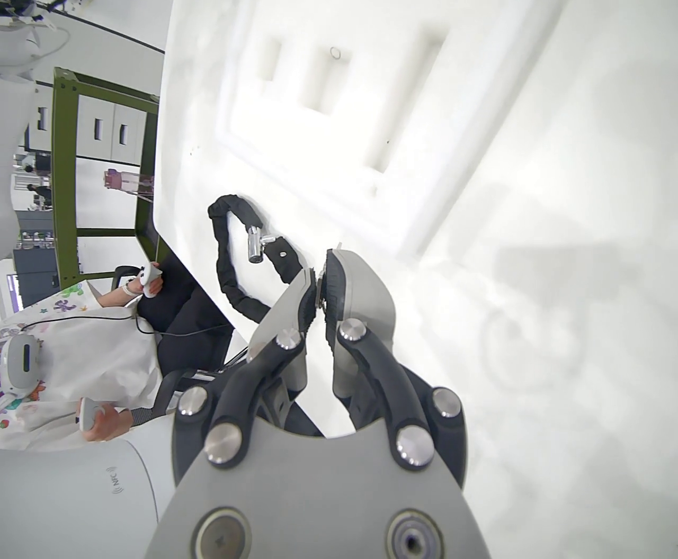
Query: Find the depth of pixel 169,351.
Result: The depth is 745 mm.
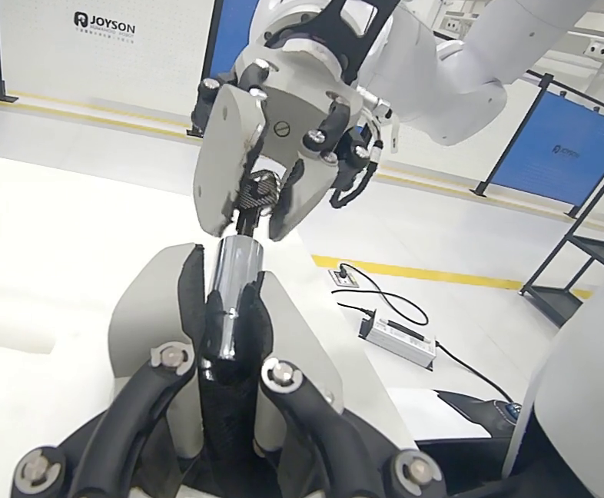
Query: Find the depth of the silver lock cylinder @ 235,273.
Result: The depth is 124 mm.
